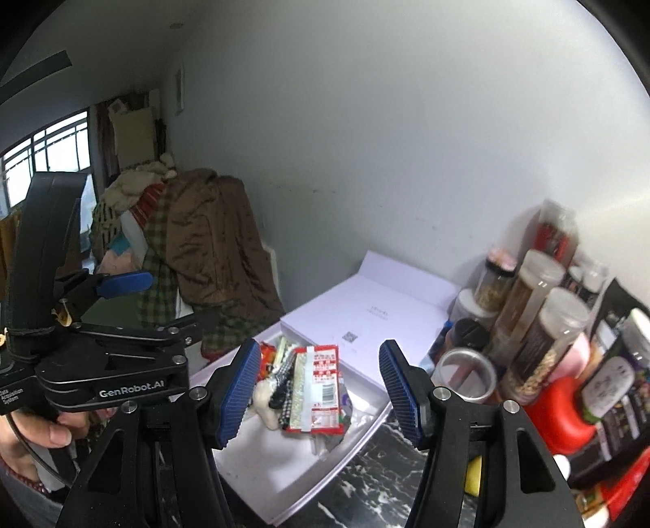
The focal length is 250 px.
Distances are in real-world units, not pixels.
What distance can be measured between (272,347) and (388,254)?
0.330 metres

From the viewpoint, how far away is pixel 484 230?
14.09 inches

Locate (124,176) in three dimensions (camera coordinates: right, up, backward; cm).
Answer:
(-157.8, 80.8, -142.5)

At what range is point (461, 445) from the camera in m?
0.052

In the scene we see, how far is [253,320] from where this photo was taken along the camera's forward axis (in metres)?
0.862

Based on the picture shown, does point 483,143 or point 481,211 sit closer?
point 483,143

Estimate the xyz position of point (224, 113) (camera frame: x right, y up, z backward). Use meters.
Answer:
(-0.430, 0.728, -0.880)

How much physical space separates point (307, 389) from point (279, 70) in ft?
2.647

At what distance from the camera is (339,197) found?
0.595 m

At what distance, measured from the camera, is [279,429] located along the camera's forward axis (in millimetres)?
298

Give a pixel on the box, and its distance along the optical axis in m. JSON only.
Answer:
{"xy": [268, 475], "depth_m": 0.238}

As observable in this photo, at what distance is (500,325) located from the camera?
27.1 centimetres

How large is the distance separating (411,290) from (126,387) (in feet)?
1.594

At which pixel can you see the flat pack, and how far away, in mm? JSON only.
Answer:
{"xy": [321, 390], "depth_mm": 263}

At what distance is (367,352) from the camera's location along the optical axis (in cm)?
35.0

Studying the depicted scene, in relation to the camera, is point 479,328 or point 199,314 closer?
point 199,314

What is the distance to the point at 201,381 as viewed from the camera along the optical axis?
314mm

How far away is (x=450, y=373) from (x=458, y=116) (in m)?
0.407

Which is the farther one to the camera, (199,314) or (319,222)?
(319,222)
